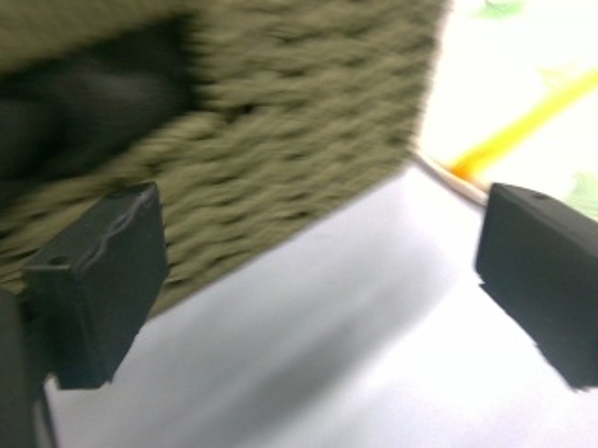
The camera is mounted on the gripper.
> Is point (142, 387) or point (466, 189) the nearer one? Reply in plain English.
Point (142, 387).
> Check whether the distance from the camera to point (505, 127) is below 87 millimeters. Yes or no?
No.
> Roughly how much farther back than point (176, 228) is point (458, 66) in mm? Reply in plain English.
111 millimeters, approximately.
